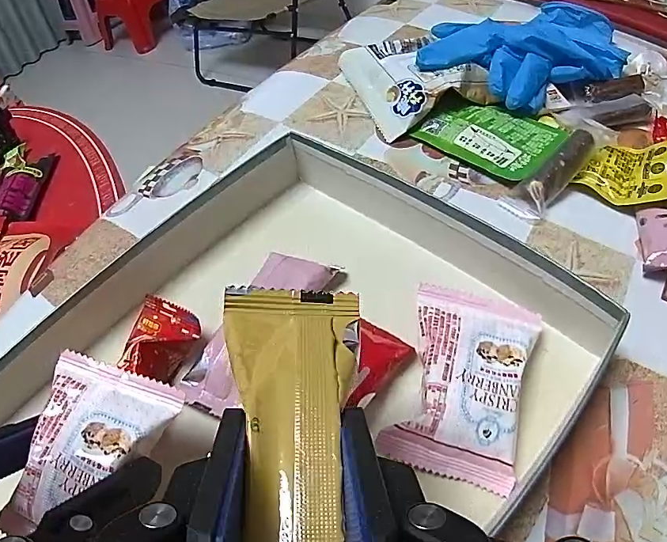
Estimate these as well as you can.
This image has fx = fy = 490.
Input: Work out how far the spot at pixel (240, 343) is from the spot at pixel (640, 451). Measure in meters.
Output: 0.170m
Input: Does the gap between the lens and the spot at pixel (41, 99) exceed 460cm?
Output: no
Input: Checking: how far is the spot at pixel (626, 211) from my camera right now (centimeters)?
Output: 25.3cm
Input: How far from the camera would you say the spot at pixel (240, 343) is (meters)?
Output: 0.128m
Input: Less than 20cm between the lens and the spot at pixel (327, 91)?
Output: no
